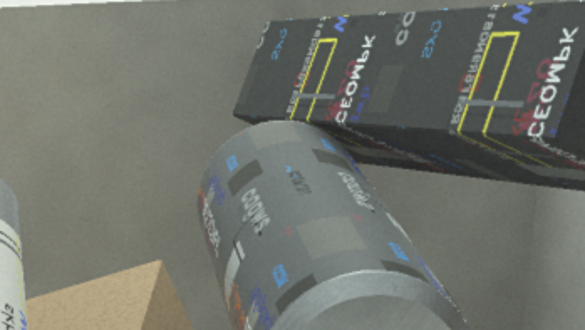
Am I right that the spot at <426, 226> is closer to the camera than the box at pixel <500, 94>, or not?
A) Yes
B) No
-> B)
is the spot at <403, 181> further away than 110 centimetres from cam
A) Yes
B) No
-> B)
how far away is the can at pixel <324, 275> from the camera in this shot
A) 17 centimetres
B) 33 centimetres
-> B)
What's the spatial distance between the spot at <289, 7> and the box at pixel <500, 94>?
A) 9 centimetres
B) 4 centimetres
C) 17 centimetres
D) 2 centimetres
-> C)
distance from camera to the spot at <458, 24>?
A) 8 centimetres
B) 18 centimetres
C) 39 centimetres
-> C)
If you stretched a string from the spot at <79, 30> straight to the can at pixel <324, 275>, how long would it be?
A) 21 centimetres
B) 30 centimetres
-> A)
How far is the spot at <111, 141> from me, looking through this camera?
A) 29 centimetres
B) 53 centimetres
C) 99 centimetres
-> B)
